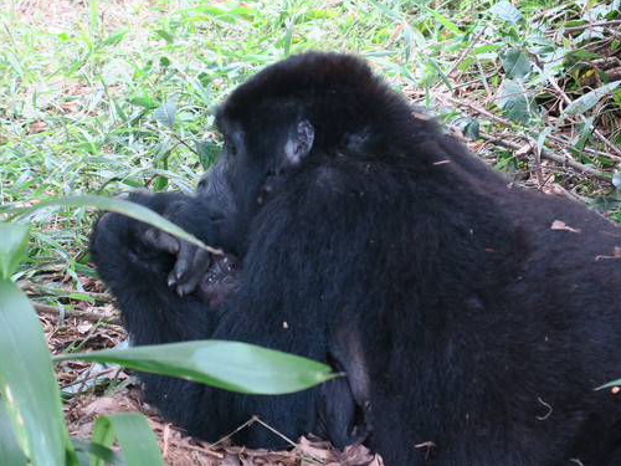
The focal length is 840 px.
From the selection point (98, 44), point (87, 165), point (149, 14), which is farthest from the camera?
point (149, 14)

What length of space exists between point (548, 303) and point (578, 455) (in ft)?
1.19

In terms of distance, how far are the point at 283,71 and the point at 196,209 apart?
19.8 inches

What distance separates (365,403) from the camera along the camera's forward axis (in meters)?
2.29

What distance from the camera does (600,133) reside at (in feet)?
12.6

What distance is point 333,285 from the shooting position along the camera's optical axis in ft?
7.35

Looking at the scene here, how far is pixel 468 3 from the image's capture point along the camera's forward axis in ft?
15.7

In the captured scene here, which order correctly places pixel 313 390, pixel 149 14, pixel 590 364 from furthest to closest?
1. pixel 149 14
2. pixel 313 390
3. pixel 590 364

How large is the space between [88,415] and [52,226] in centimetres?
131

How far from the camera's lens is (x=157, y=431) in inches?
96.4

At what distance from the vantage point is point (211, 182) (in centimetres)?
268

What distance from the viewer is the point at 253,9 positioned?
4.89 metres

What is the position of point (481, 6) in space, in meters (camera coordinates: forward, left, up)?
(4.95, -1.00, 1.33)

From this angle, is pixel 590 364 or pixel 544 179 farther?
pixel 544 179

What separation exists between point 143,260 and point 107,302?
74cm

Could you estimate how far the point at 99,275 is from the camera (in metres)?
2.61

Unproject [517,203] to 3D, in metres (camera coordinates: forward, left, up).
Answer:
(2.44, -0.60, 0.09)

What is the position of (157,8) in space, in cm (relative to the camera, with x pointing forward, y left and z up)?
(504, 92, 135)

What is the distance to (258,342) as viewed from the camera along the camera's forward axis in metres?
2.26

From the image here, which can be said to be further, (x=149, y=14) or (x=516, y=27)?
(x=149, y=14)

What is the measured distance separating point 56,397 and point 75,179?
7.89 feet

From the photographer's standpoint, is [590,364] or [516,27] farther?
[516,27]

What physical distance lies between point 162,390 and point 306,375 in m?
1.23
